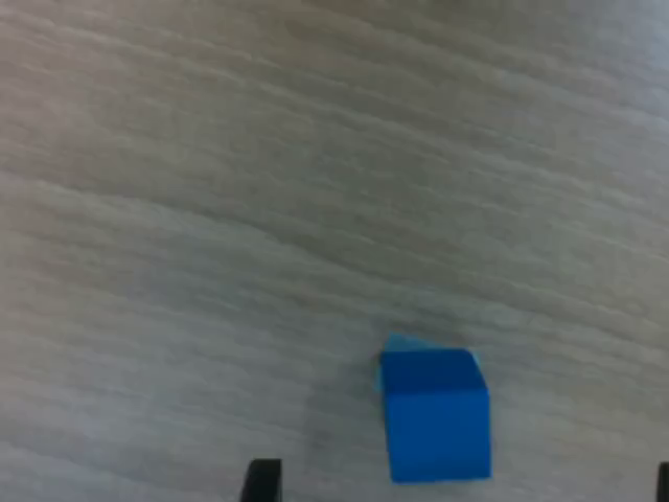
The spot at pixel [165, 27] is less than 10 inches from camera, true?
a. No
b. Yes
b

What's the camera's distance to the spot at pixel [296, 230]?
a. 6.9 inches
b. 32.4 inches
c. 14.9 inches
a

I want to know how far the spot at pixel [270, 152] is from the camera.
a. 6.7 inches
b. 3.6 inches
a

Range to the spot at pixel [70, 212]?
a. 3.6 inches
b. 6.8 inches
b

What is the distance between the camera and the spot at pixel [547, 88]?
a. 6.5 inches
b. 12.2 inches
a

